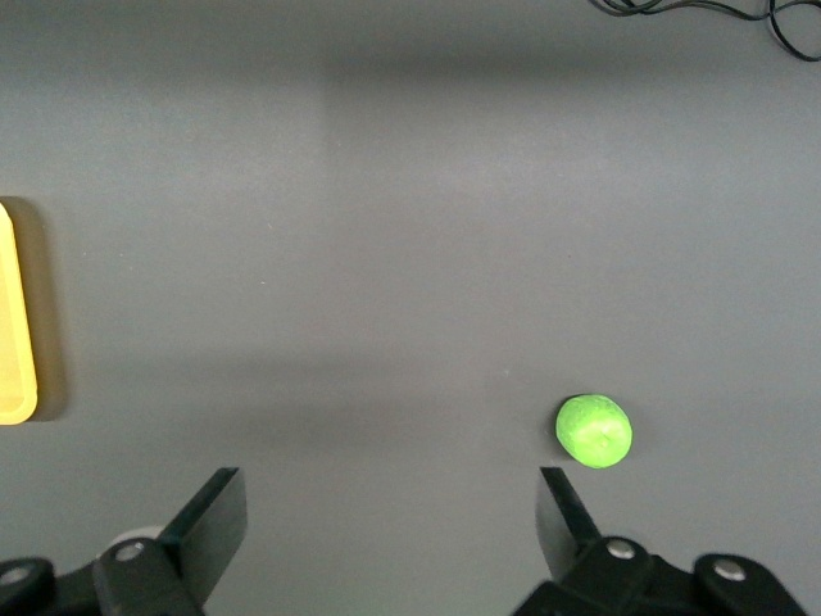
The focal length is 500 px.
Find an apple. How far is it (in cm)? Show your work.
Pixel: (594, 430)
Edges: (565, 401), (623, 459)
Span in the image = sqrt((623 - 565)**2 + (459 - 401)**2) = 82 px
Actual span ~ 8.2 cm
Distance = focal length * actual span / span in the image = 500 * 8.2 / 82 = 50.0 cm
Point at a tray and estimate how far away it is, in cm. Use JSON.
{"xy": [14, 322], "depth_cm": 54.8}
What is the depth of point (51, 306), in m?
0.572
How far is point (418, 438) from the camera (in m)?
0.584
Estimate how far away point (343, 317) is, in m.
0.563
